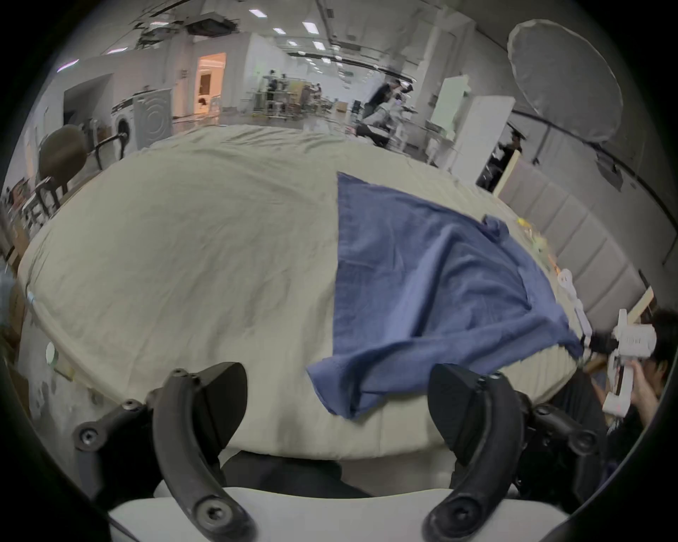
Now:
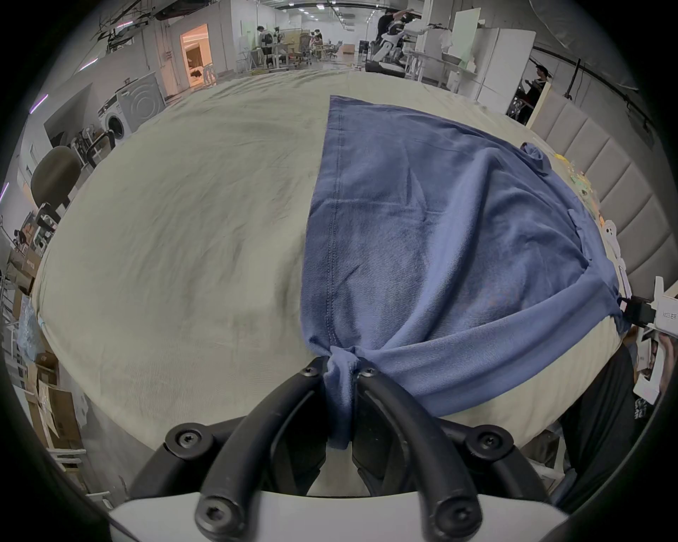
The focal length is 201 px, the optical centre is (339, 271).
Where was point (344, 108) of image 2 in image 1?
[348, 186]
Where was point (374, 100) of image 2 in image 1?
[369, 179]
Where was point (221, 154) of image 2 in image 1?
[257, 207]
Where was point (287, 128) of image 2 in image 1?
[308, 197]
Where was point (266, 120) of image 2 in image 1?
[288, 184]
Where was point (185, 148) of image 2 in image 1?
[218, 189]
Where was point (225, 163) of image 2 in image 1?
[263, 217]
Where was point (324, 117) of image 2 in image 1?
[334, 192]
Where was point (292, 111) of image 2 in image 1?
[308, 181]
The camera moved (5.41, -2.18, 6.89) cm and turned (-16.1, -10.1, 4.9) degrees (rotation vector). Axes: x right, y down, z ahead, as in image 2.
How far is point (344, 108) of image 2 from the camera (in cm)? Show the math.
In image 1: (348, 186)
Lens distortion: too large to triangulate
Depth by eye ≈ 25.4 cm
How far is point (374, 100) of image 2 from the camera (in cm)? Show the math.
In image 1: (369, 179)
Lens distortion: too large to triangulate
Depth by eye ≈ 30.1 cm
